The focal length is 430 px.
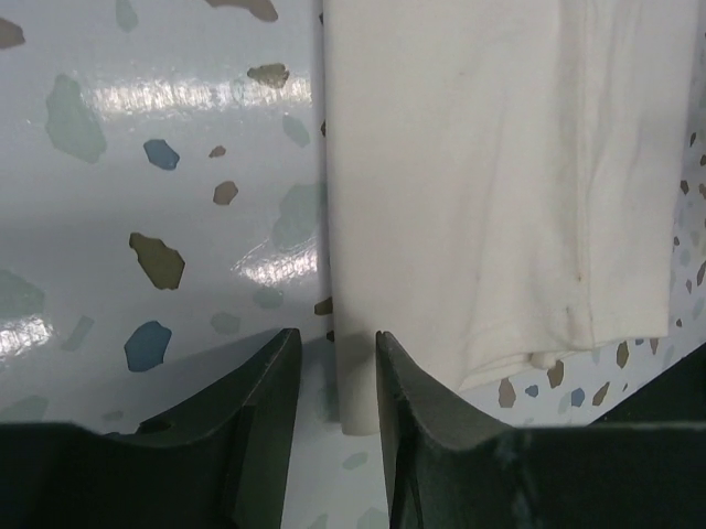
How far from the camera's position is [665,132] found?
25.7 cm

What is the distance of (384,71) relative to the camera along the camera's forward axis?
0.497ft

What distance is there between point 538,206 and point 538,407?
11.3cm

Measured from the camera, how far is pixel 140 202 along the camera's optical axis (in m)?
0.121

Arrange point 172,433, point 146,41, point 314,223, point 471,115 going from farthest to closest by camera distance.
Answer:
point 471,115 → point 314,223 → point 146,41 → point 172,433

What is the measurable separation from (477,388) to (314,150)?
13.7 cm

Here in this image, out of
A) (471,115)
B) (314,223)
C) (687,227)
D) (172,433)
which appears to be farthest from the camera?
(687,227)

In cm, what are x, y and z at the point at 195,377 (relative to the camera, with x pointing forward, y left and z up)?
(13.6, 5.2, -3.5)

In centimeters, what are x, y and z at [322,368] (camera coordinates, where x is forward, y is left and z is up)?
(16.1, 1.4, -3.8)

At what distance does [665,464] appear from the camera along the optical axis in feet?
0.106

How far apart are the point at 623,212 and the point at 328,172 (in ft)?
0.616

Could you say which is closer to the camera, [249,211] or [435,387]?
[435,387]

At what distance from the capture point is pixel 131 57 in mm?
115

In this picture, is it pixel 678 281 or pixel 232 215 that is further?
pixel 678 281

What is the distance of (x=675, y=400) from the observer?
1.063 feet

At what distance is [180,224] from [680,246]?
32.7cm

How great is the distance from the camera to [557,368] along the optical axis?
0.241 m

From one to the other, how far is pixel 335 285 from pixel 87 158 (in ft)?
0.277

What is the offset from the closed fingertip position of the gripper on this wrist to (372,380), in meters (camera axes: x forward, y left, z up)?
(0.017, -0.013, -0.019)

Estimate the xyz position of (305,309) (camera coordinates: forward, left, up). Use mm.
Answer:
(153, 20, -15)

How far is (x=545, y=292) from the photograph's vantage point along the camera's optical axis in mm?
210

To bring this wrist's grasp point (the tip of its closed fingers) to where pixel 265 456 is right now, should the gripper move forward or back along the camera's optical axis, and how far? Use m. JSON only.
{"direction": "back", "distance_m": 0.061}

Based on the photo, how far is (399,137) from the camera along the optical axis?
15.8 cm

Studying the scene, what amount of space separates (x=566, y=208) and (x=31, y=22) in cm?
21.2

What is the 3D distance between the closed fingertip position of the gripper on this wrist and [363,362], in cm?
2.0

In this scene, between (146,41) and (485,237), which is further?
(485,237)

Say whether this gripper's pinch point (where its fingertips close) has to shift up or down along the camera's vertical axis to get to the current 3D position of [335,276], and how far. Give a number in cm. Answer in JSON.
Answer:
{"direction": "up", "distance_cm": 2.2}
